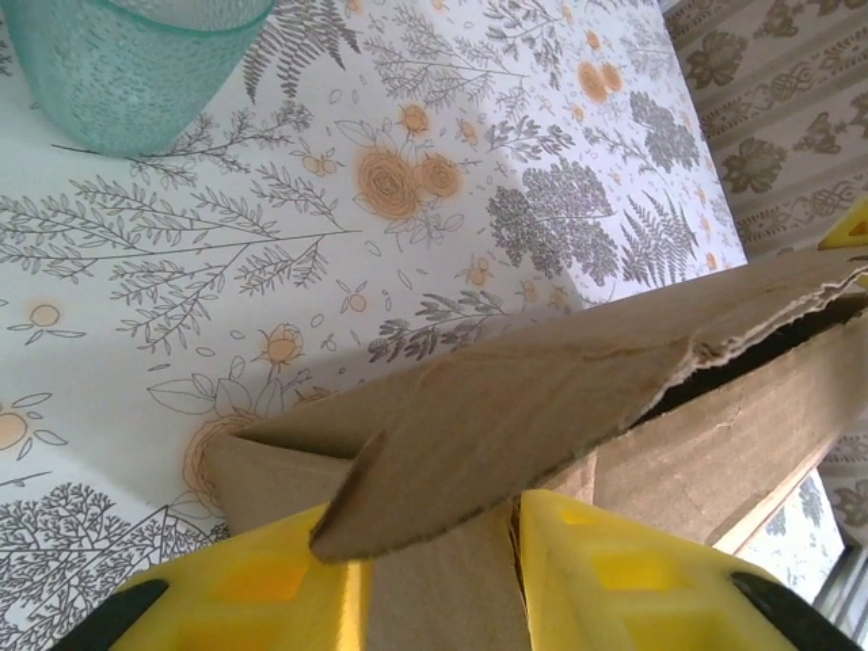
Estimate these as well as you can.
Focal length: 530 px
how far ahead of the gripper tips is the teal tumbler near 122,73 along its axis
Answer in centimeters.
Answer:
10.8 cm
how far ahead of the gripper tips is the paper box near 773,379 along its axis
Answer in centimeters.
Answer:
6.9 cm
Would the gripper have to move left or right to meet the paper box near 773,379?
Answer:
right
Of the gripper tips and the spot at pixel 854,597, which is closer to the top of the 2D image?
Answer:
the gripper tips
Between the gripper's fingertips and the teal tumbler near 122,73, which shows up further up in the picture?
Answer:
the teal tumbler near 122,73
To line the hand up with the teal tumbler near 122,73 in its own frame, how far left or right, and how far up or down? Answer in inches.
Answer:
left by 3.9 in / up by 2.8 in
